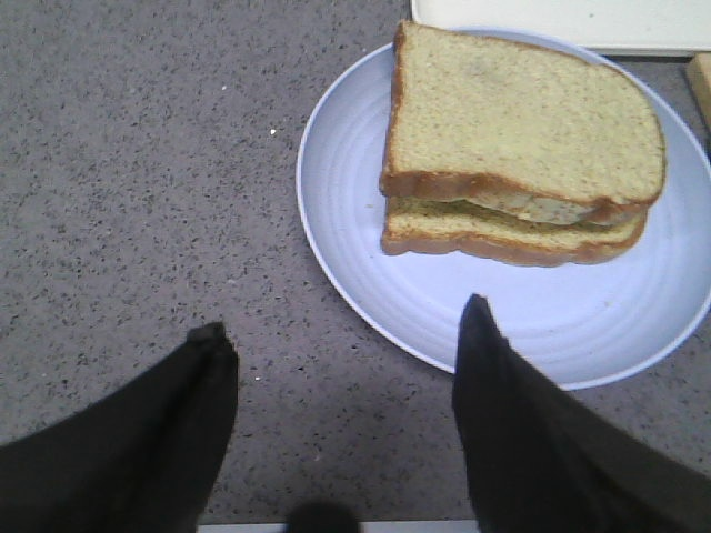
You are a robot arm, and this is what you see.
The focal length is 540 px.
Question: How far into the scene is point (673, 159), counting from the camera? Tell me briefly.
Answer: Around 31.1 cm.

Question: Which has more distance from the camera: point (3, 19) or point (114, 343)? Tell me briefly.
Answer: Farther: point (3, 19)

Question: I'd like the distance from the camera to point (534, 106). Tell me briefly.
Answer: Around 28.4 cm.

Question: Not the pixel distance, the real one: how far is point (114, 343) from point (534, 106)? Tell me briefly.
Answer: It's about 24.4 cm.

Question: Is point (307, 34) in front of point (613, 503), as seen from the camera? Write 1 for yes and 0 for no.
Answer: 0

